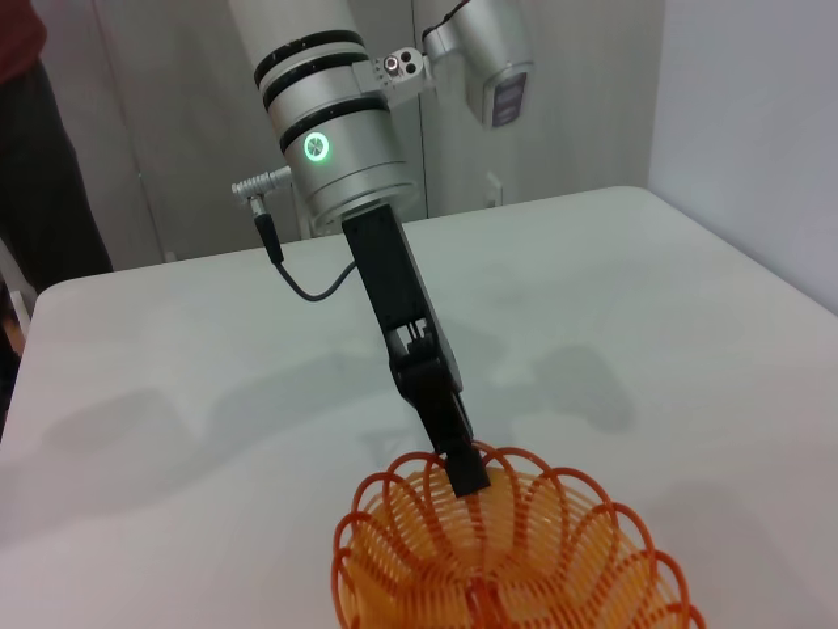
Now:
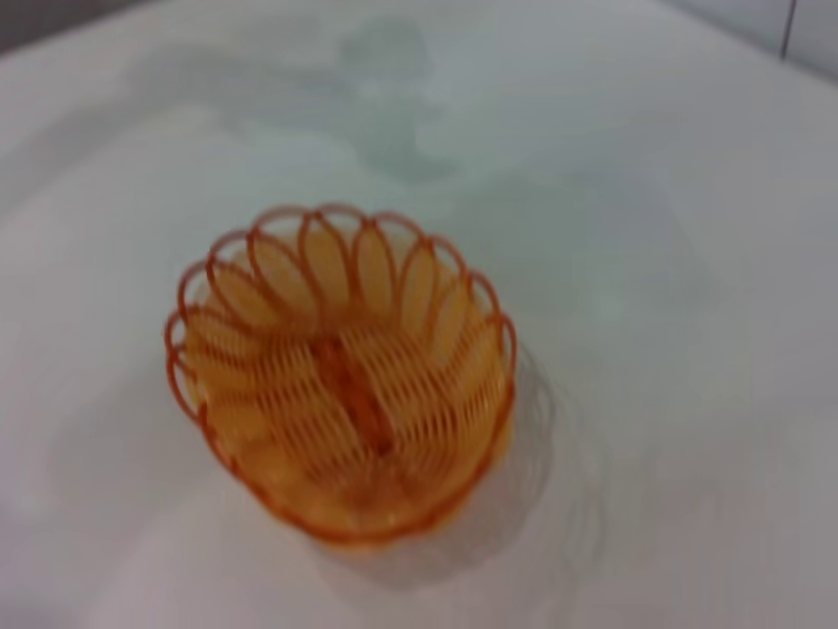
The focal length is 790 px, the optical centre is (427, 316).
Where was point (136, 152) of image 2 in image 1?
[328, 352]
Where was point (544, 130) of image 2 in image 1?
[727, 415]
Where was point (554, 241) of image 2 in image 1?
[733, 536]
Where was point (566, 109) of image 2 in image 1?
[752, 399]
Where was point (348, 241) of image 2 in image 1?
[524, 488]
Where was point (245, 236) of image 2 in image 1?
[424, 457]
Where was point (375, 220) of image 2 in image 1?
[556, 473]
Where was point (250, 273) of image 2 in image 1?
[421, 496]
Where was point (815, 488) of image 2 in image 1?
out of view
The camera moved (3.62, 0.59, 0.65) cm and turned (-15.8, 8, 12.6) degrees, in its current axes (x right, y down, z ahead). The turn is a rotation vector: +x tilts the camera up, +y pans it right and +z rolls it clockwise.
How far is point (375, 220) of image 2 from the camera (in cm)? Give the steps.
In image 1: (556, 473)
Lens distortion: small
Without the rotation = (556, 473) rotated by (15.8, -8, -12.6) degrees = (450, 235)
Parallax in x = 450 - 375 = 75 px
Pixels from centre = 450 - 427 = 23 px
Depth = (focal length · move right - pixels from centre · move ahead) / parallax = (790 · 3.62 - 23 · 0.65) / 75 = (2859.8 - 14.95) / 75 = 2844.85 / 75 = 37.9 cm
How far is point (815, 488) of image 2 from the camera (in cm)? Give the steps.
In image 1: out of view, so can't triangulate
Depth ≈ 32.5 cm
